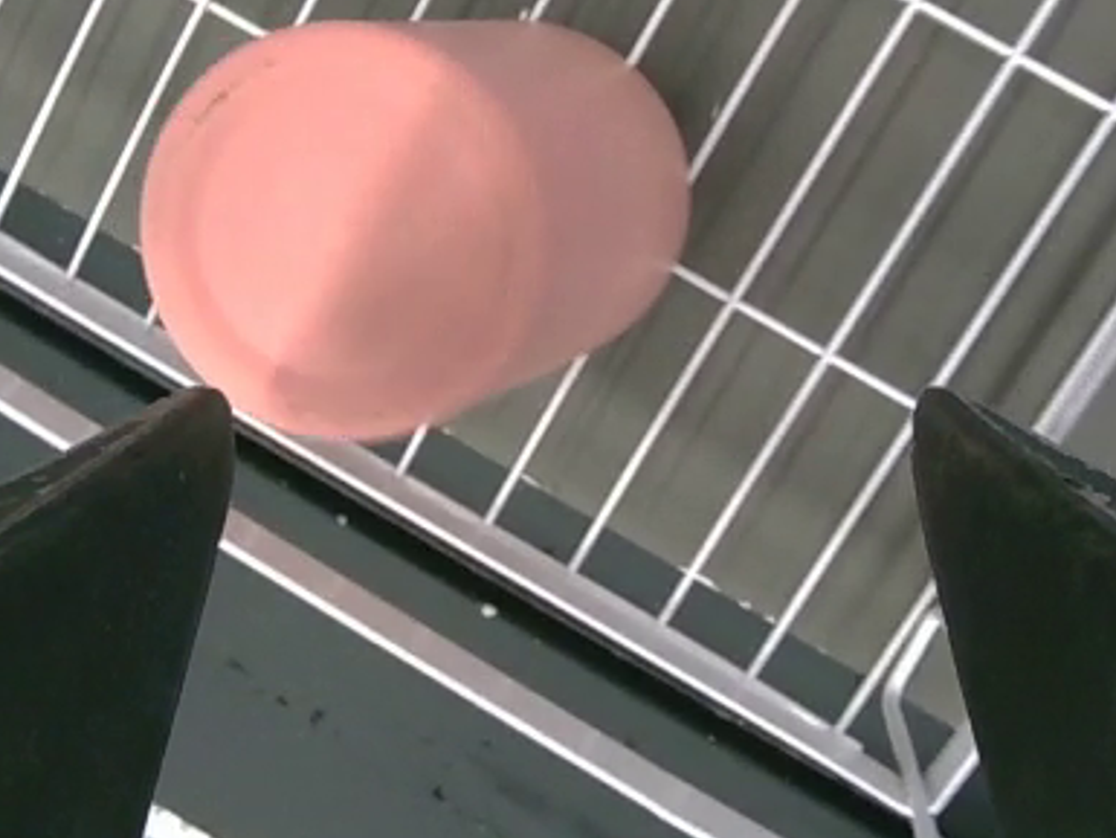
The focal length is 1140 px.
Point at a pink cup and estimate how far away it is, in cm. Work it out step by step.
Location: (404, 218)
Endpoints: (414, 24), (414, 427)
Size in the image = 427 − 24 = 403 px
Real size ≈ 5.7 cm
Depth = focal length × real size ÷ size in the image = 1140 × 5.7 ÷ 403 = 16.1 cm
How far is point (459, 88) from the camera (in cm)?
15.5
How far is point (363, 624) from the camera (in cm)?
23.8
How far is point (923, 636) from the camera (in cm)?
32.8
